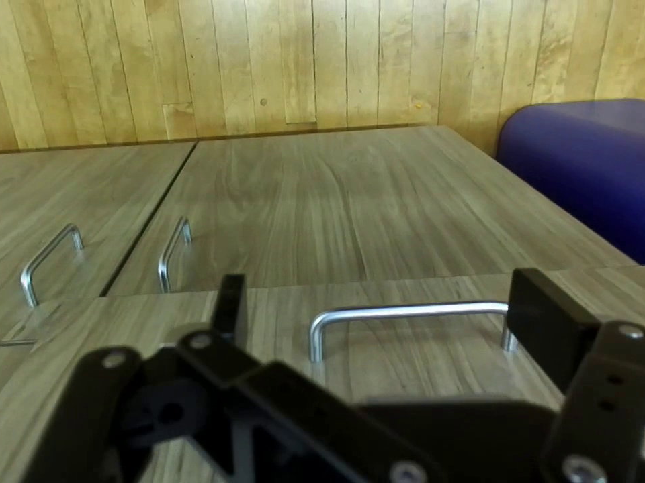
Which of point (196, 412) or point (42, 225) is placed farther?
point (42, 225)

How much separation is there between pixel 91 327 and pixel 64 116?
27.13 inches

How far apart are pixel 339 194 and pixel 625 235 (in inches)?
11.98

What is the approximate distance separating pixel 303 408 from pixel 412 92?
869 millimetres

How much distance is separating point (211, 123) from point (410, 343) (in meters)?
0.70

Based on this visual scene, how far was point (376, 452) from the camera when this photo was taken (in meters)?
0.07

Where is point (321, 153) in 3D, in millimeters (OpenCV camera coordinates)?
(-3, -129, 725)

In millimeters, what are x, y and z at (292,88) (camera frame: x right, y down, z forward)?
(-54, -270, 868)

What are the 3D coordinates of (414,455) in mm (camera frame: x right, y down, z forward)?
(14, 32, 75)

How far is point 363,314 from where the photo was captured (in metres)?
0.27

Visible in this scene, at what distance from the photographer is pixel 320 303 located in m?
0.33

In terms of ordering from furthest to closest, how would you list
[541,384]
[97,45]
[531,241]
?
1. [97,45]
2. [531,241]
3. [541,384]

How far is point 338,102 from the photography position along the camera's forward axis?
0.88 metres

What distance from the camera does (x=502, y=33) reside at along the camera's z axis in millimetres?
860

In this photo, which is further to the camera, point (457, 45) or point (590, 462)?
point (457, 45)

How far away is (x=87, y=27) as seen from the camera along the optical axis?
2.655ft

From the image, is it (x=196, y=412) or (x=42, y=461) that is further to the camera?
(x=196, y=412)

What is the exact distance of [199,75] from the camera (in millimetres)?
850

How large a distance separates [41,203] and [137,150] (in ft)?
0.80

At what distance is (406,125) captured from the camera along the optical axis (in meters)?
0.91

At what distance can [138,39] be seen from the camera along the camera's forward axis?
2.694ft

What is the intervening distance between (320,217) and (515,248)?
0.19 m

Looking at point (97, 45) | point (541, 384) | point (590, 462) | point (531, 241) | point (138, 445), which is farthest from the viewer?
point (97, 45)
